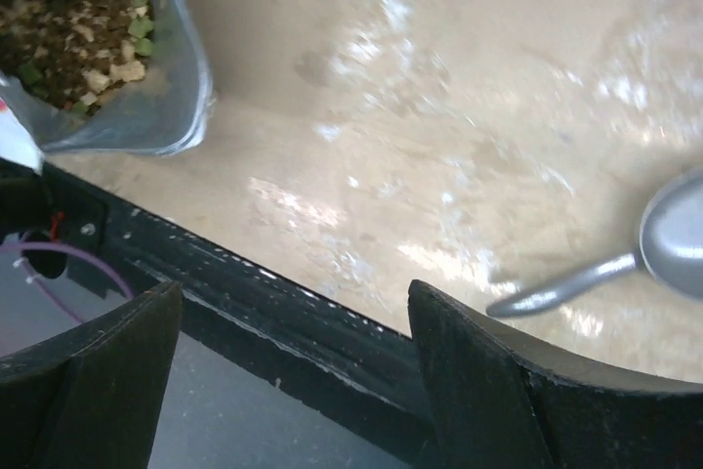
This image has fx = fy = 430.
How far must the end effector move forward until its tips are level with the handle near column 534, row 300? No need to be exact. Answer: about 10 cm
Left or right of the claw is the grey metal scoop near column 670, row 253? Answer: right
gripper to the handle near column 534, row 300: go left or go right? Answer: right
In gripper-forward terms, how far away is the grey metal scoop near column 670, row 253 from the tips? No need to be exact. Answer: about 10 cm
